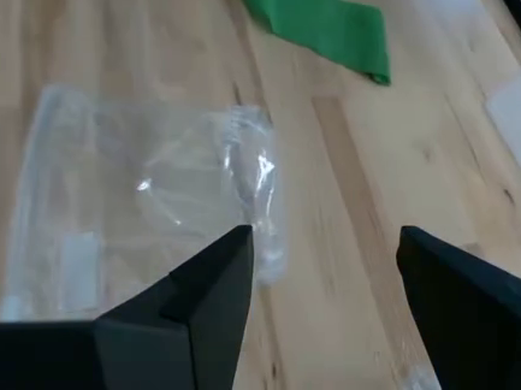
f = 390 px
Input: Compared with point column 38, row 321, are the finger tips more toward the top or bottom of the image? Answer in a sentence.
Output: The finger tips are closer to the top edge than point column 38, row 321.
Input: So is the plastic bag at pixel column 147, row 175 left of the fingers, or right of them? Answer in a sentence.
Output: The side of the gripper that the plastic bag is on is the left.
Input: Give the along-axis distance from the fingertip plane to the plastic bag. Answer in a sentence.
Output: The fingertips would draw level with the plastic bag after a forward move of 15.2 cm.
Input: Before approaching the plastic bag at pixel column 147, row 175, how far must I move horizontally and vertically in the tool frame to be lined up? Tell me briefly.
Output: Go 11.0 cm to the left and 3.8 cm down.
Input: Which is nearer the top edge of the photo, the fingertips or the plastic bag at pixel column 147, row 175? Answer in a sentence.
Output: The plastic bag at pixel column 147, row 175 is closer to the top edge than the fingertips.
